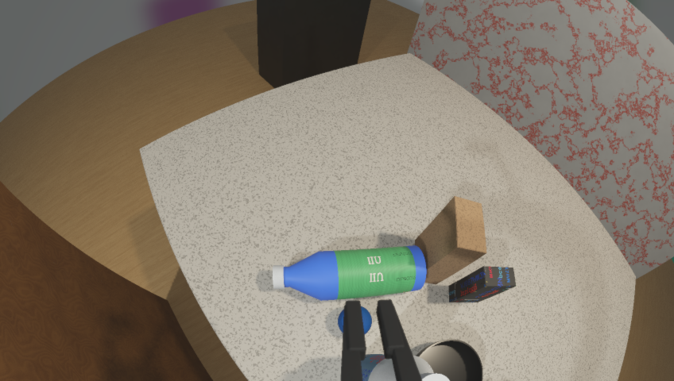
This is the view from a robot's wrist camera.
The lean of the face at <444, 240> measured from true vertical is 0 deg.
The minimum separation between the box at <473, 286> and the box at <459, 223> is 0.022 metres.
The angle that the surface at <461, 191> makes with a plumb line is 90 deg.
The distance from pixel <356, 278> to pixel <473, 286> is 0.158 metres.
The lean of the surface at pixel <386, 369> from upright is 24 deg.
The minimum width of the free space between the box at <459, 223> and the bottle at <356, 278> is 0.006 metres.
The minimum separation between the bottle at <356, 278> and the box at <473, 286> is 0.064 metres.
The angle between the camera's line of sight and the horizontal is 55 deg.
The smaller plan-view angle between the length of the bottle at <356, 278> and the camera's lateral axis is 6 deg.
